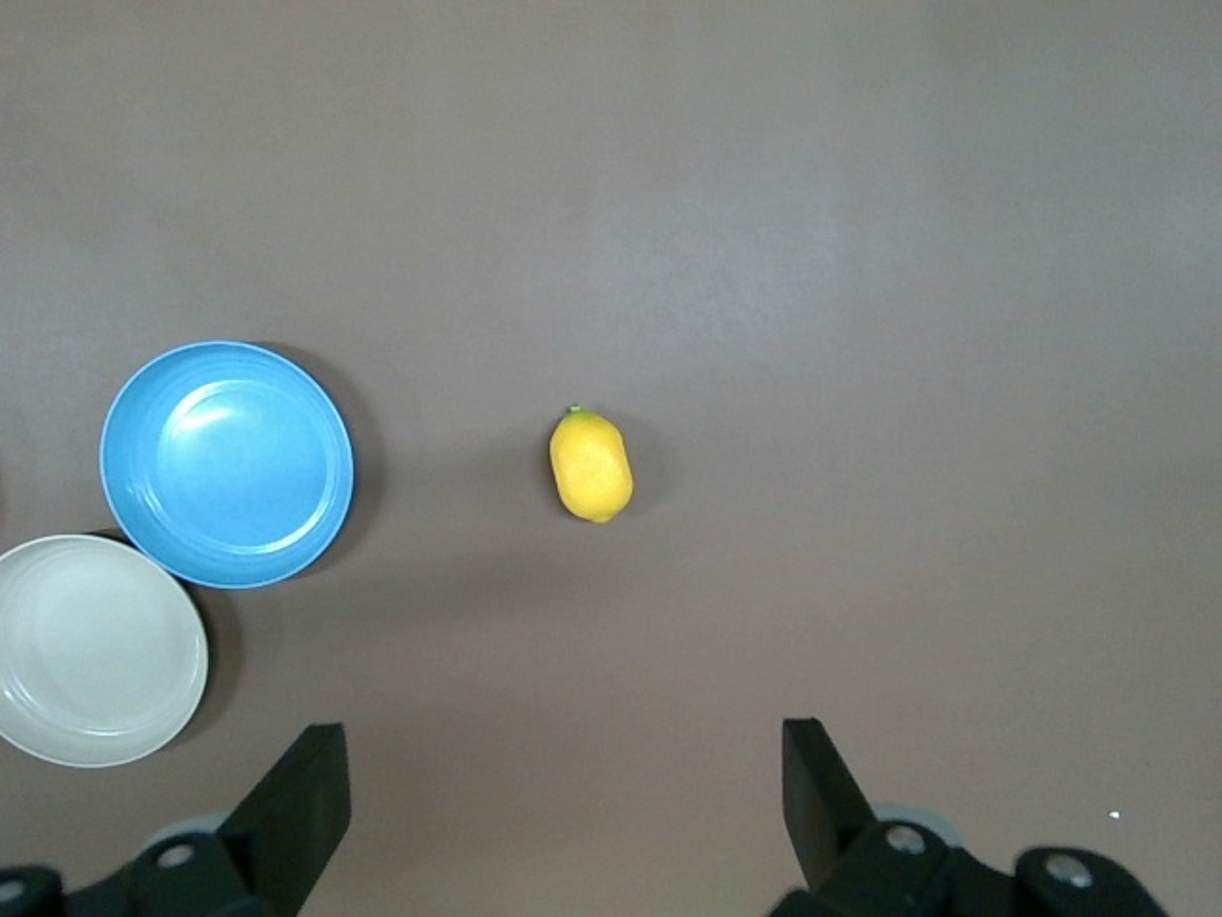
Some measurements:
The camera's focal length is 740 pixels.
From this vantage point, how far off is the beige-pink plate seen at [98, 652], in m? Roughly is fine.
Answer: 0.62
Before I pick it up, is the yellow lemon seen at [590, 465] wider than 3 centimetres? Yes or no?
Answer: Yes.
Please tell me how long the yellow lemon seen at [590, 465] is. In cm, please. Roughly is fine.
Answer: 9
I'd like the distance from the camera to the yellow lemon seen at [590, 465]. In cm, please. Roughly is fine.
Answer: 55
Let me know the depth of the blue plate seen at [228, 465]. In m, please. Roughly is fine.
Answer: 0.60
